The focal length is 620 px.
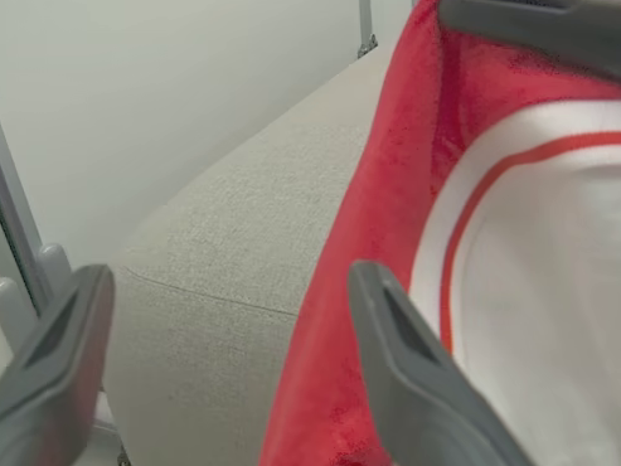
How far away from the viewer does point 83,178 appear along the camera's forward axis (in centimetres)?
77.2

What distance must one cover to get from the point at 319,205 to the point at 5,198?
0.41 meters

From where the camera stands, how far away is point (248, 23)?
1.09 meters

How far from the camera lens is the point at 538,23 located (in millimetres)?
140

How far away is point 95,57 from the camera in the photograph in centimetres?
76.6

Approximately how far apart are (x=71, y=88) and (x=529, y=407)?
71.1 centimetres

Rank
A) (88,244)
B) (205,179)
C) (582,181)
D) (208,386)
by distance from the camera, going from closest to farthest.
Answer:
(582,181)
(208,386)
(205,179)
(88,244)

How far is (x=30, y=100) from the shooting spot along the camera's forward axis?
68.3 cm

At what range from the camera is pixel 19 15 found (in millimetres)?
654

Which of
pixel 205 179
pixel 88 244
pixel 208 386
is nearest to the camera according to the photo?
pixel 208 386

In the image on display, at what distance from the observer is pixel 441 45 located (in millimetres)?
156

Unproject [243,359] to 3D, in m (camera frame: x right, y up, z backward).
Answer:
(-0.045, -0.086, -0.414)

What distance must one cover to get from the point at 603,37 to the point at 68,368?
12.4 centimetres

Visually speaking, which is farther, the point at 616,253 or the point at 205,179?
the point at 205,179

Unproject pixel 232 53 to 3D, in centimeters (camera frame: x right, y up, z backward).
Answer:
(-13.4, 31.0, -104.9)

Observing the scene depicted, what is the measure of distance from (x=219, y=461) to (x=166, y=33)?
64.5 cm

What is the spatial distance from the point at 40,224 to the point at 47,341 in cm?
69.9

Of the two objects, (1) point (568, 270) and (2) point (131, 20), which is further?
(2) point (131, 20)

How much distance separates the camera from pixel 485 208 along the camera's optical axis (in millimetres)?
152

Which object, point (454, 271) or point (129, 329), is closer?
point (454, 271)

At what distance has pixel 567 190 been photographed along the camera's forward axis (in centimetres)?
14.0

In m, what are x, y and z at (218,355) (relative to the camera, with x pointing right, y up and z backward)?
(-0.064, -0.086, -0.426)

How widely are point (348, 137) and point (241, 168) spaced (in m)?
0.10
